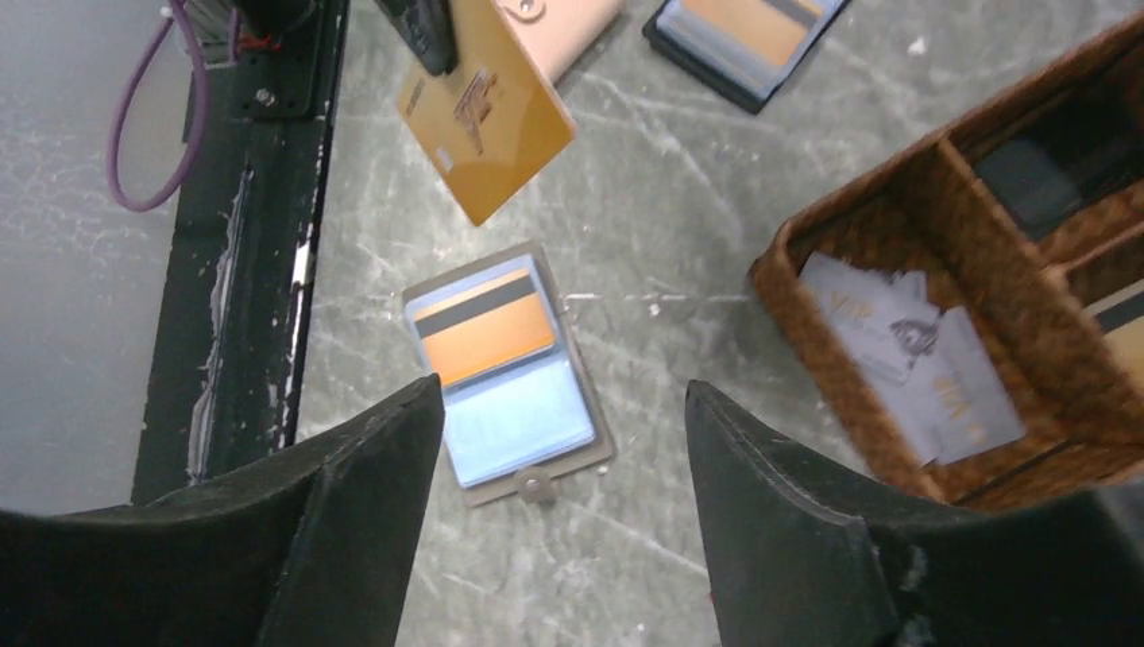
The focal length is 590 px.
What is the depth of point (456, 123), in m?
0.187
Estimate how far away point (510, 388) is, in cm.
38.5
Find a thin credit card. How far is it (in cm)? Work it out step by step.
Pixel: (486, 326)
Edges: (425, 351), (543, 304)
Apparent span = √((543 − 425)² + (351 − 304)²) = 127 px
Actual span ≈ 8.6 cm
Distance = focal length × actual span ÷ apparent span = 590 × 8.6 ÷ 127 = 40.0 cm
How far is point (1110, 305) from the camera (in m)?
0.354
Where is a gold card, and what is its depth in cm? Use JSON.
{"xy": [486, 115], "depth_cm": 17.1}
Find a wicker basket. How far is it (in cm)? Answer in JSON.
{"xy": [915, 219], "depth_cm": 37.6}
